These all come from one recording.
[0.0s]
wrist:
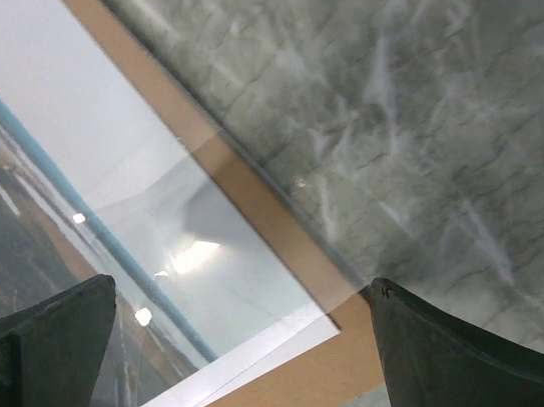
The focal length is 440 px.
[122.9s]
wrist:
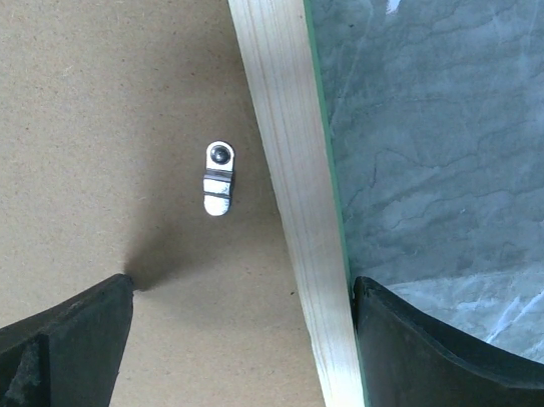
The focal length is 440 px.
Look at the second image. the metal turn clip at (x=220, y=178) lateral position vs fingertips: Left: 0.005 metres
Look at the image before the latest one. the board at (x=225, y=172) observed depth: 0.159 metres
